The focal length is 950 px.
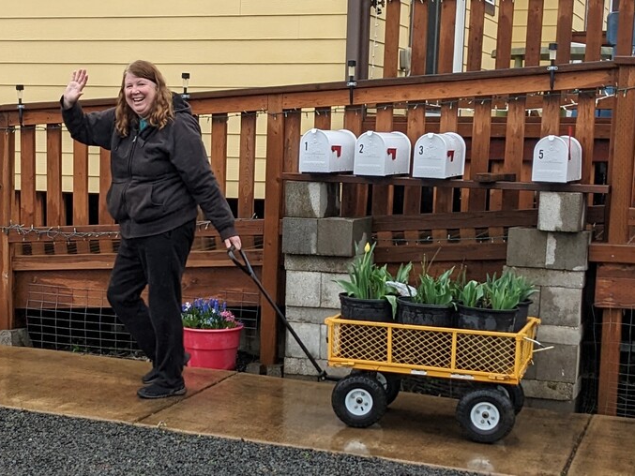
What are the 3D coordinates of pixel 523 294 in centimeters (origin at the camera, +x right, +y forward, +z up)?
(99, 456, -27)

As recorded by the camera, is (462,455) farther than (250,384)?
No

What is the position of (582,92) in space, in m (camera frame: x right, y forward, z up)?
(1.42, 5.08, 0.78)

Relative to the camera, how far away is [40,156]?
8.32 meters

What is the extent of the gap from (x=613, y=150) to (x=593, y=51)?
4.51ft

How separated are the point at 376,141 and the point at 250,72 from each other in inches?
105

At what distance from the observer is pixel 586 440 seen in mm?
4532

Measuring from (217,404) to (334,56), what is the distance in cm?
326

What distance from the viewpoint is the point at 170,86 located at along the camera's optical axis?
7.77 m

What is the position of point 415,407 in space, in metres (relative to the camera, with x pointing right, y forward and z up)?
(0.52, 5.04, -0.90)

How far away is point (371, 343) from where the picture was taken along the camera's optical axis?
4.54 metres

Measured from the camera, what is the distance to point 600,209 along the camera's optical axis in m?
5.34

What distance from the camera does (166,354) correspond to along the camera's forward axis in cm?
508

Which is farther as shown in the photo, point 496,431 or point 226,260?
point 226,260

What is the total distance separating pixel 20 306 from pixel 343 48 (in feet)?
9.95

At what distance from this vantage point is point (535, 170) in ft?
16.2

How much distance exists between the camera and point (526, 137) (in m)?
6.15

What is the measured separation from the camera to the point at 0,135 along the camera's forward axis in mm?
6577

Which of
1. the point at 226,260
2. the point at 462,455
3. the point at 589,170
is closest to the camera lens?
the point at 462,455

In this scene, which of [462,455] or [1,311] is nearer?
[462,455]

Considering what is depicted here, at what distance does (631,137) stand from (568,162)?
1.31 feet

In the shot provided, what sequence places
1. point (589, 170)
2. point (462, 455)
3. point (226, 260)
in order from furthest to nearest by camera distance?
point (226, 260)
point (589, 170)
point (462, 455)

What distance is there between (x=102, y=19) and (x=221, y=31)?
1.11 metres
